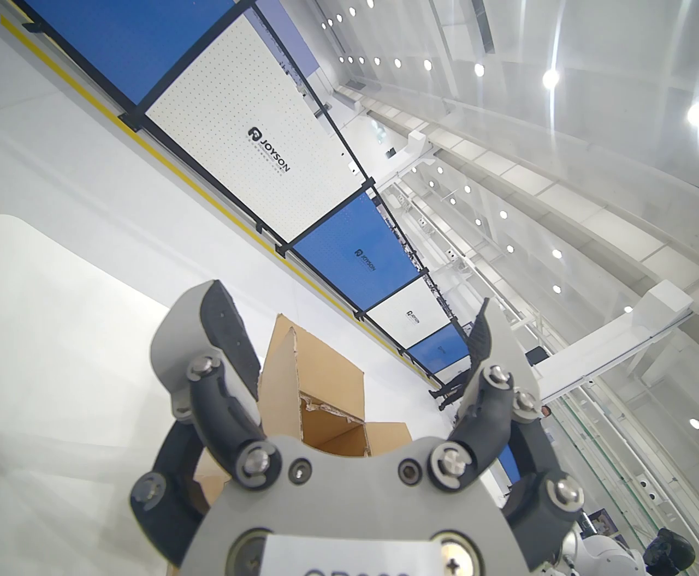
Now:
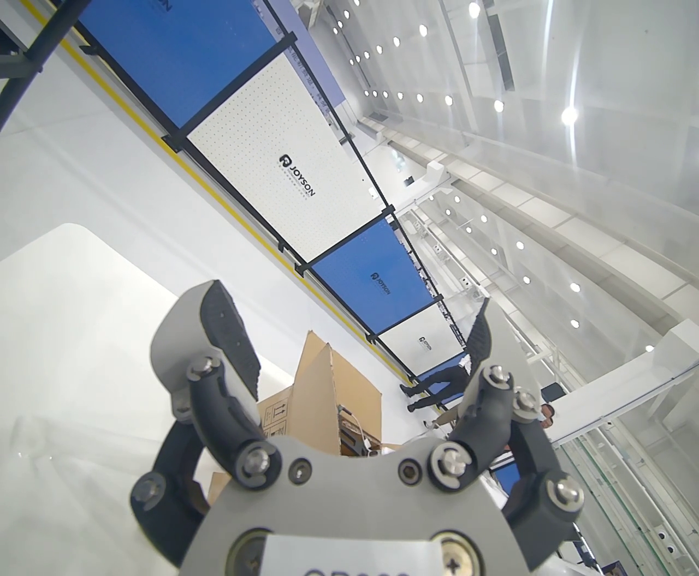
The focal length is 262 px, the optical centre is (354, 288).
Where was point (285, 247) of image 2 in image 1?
[263, 228]
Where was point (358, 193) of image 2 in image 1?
[337, 168]
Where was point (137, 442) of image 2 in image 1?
[89, 448]
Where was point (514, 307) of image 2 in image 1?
[498, 276]
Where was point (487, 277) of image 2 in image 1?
[472, 248]
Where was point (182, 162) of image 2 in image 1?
[142, 142]
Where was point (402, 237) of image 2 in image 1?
[385, 212]
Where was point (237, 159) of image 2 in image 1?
[203, 135]
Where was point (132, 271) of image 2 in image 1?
[76, 264]
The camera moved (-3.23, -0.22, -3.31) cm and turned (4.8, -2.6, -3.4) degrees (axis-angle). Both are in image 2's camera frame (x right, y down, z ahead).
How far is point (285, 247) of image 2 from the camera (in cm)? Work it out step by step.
In image 1: (263, 228)
Lens distortion: small
Corrected for the turn = (263, 228) rotated by (-4.8, 2.6, 3.4) degrees = (280, 247)
Disparity in x = 280 - 285 = -5 px, too small to triangulate
Depth: about 271.3 cm
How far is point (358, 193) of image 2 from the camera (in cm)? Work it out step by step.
In image 1: (337, 168)
Lens distortion: small
Corrected for the turn = (337, 168) rotated by (-4.8, 2.6, 3.4) degrees = (356, 193)
Disparity in x = 356 - 358 = -2 px, too small to triangulate
Depth: about 248.5 cm
